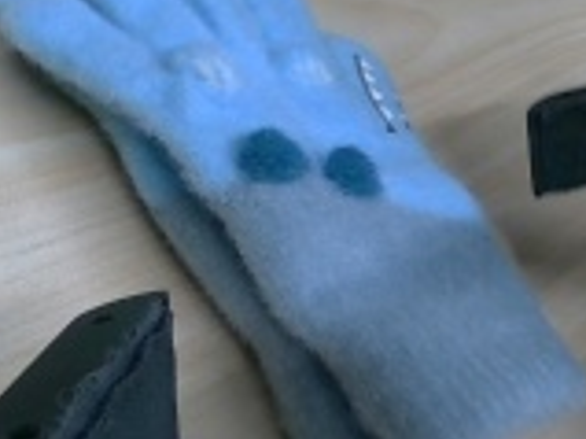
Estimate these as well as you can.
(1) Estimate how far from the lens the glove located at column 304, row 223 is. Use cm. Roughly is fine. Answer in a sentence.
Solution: The glove located at column 304, row 223 appears at a camera distance of 14 centimeters.
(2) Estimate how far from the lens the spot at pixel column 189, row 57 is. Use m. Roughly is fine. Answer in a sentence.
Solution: The camera is separated from the spot at pixel column 189, row 57 by 0.15 meters.
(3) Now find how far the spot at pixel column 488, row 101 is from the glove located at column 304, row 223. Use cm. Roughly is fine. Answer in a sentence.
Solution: Measured in 3D, the distance from the glove located at column 304, row 223 to the spot at pixel column 488, row 101 is 13 centimeters.
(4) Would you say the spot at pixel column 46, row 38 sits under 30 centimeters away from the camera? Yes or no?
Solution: yes
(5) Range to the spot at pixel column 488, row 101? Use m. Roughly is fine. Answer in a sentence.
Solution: The z-distance from the camera to the spot at pixel column 488, row 101 is 0.25 meters.
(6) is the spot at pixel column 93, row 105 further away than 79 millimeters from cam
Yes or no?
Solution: yes
